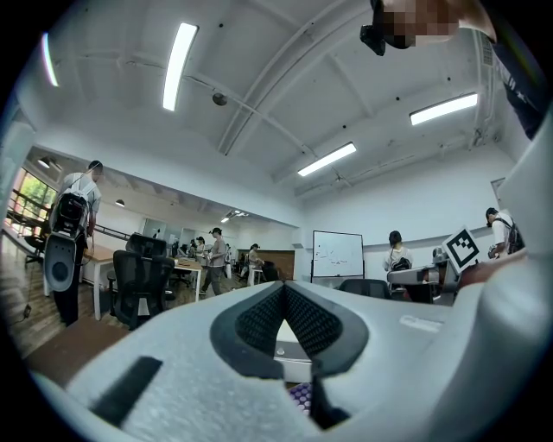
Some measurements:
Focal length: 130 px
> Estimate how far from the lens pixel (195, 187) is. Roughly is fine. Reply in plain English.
The depth is 233 centimeters.
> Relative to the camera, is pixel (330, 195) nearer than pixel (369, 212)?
no
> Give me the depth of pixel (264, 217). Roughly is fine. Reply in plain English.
It's roughly 333 centimeters from the lens.
